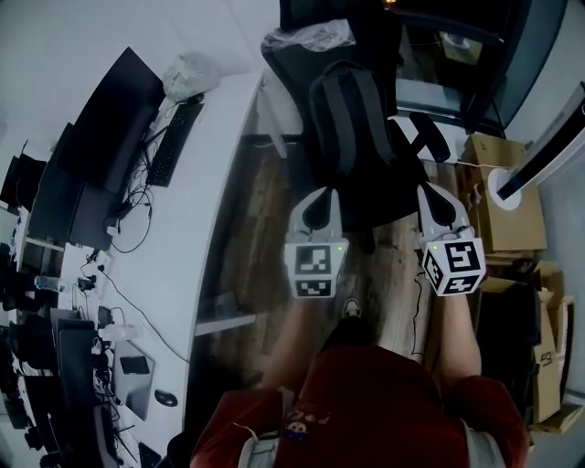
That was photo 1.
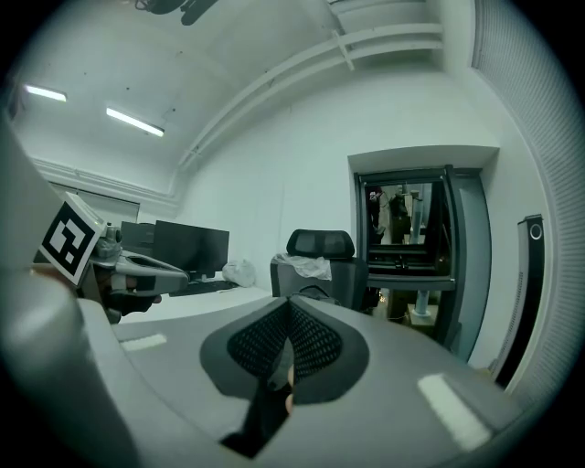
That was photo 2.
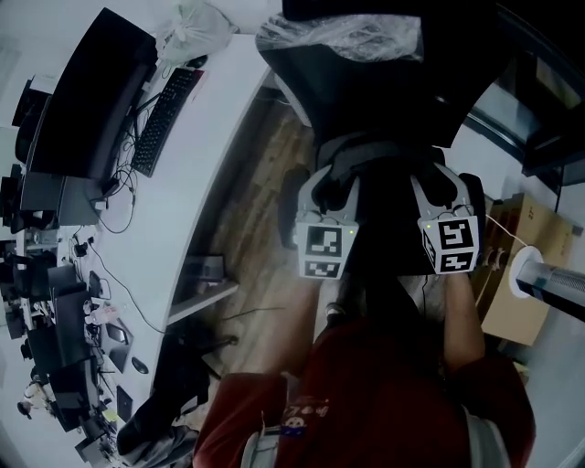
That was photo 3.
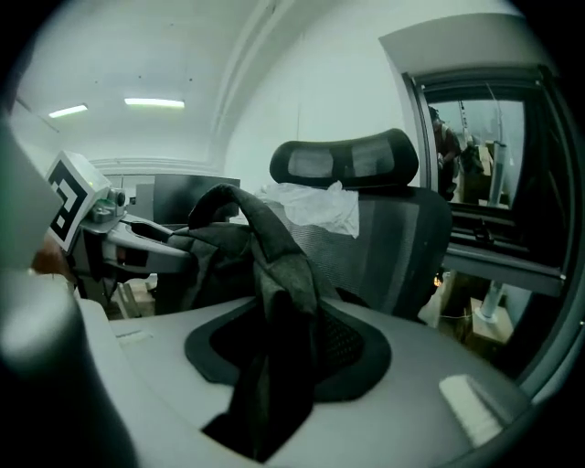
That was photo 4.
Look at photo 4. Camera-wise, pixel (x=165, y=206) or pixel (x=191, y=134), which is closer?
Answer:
pixel (x=165, y=206)
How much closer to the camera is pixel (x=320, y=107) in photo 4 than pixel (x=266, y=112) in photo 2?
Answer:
1081 millimeters
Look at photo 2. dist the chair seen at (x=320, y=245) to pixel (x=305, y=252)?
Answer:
91 millimeters
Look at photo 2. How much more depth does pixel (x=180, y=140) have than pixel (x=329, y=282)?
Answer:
1676 millimeters
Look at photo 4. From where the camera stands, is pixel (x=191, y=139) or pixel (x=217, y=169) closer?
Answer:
pixel (x=191, y=139)
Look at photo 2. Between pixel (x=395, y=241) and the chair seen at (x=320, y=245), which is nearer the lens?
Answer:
the chair seen at (x=320, y=245)
